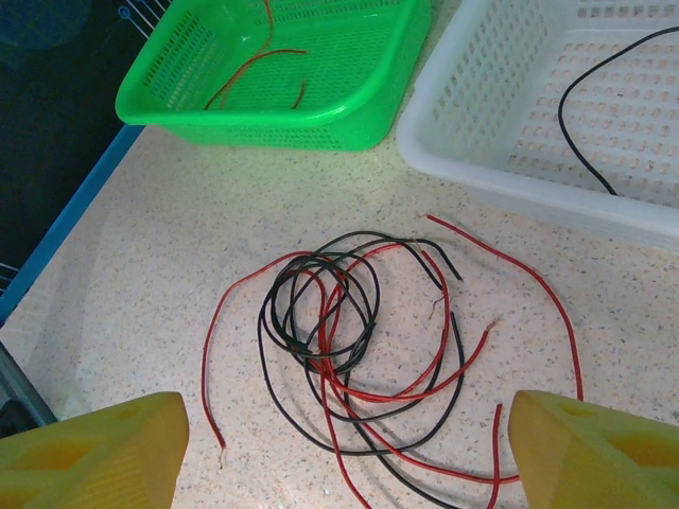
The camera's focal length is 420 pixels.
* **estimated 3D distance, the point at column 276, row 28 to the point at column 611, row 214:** 53.0 cm
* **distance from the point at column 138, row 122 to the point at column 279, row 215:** 19.7 cm
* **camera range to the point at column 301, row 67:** 52.8 cm
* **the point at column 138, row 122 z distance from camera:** 46.6 cm
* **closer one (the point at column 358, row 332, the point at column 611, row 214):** the point at column 611, row 214
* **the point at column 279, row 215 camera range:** 44.3 cm
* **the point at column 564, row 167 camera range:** 32.6 cm
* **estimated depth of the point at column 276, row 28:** 57.7 cm
